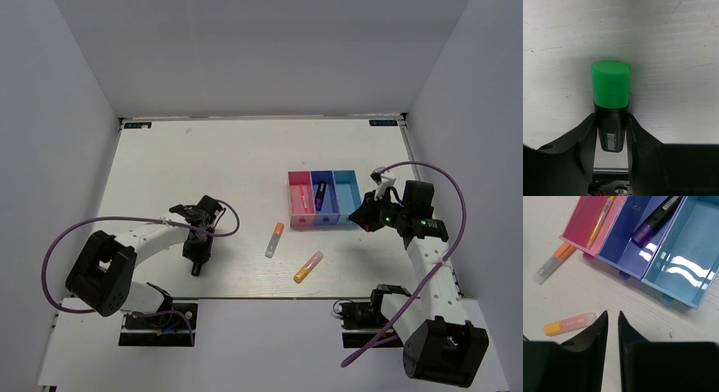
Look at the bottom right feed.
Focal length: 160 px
<question>What distance separates the thin yellow stick at column 600, row 220 from the camera? [millimetres]</question>
<answer>300 mm.</answer>
<question>Set the gripper width for the purple cap at column 644, row 234: how wide is it? [millimetres]</question>
<answer>33 mm.</answer>
<question>how far away is the cyan bin at column 693, row 253 from the camera in this shot
[millimetres]</question>
<answer>250 mm.</answer>
<question>How far off is the pink bin at column 581, row 224 from the thin yellow stick at column 600, row 220? [millimetres]</question>
<answer>47 mm.</answer>
